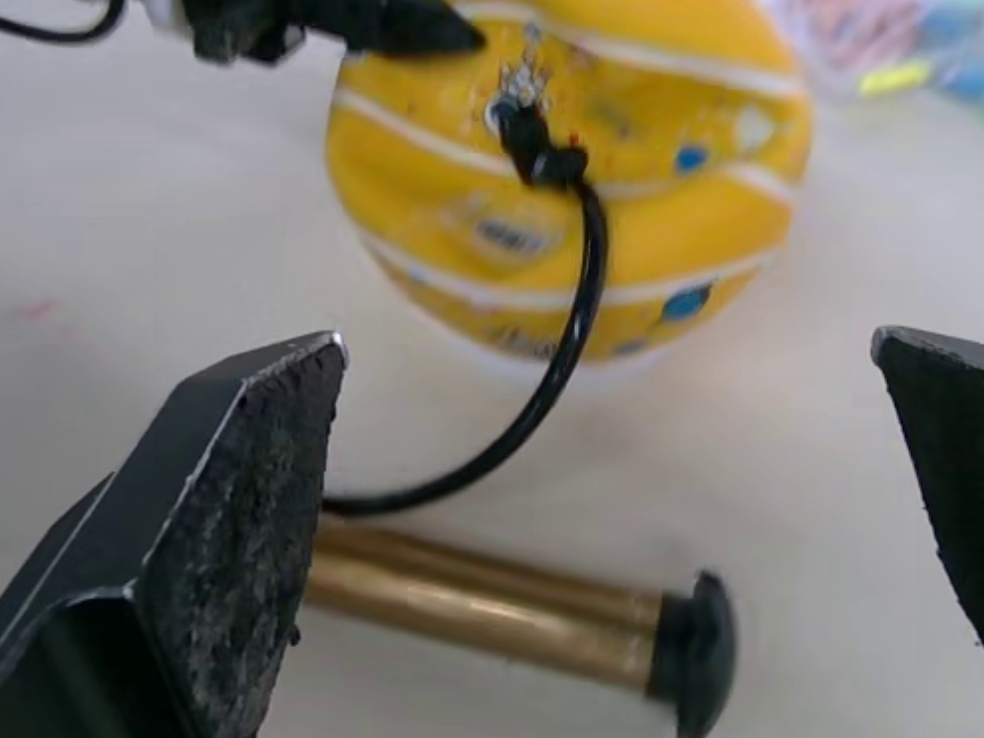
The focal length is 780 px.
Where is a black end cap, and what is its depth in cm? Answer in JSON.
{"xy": [696, 641], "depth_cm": 23.3}
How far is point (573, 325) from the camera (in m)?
0.25
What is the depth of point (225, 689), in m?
0.07
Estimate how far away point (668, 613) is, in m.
0.24
